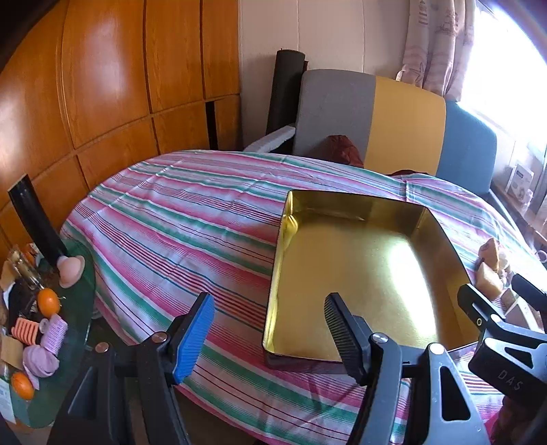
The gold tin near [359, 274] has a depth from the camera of 11.0in.
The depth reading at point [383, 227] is 13.9in.
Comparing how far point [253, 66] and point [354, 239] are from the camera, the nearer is point [354, 239].
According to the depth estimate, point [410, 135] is 29.0in from the camera.
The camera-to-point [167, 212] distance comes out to 16.0in.
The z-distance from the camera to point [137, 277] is 10.9in.
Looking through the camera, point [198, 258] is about 12.1in away.
